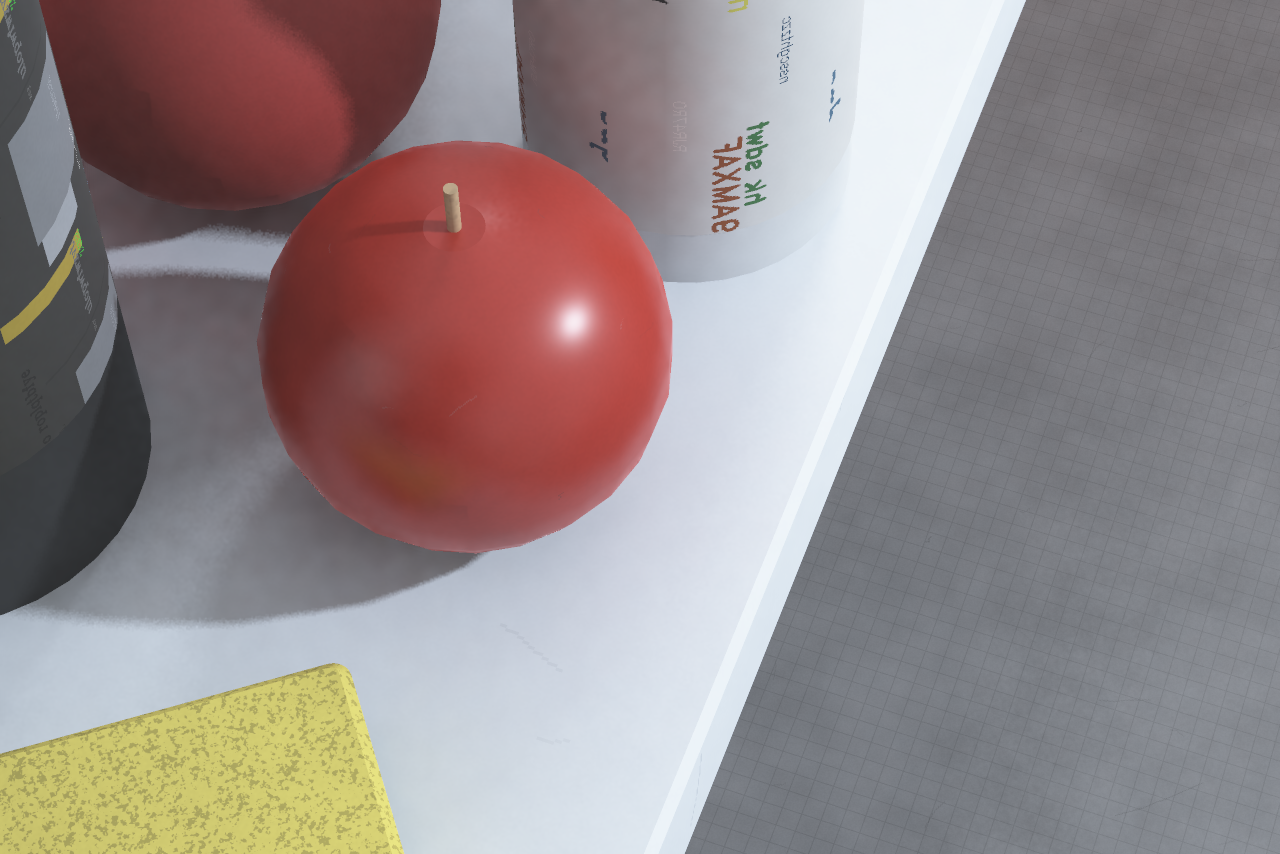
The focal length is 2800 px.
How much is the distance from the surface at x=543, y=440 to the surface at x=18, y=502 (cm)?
9.5 centimetres or so.
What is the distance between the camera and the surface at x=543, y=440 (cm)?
About 47.4 centimetres.
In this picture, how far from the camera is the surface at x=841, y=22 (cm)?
Roughly 51.5 centimetres from the viewpoint.
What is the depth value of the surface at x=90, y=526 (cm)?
The camera is 51.2 centimetres from the surface at x=90, y=526.
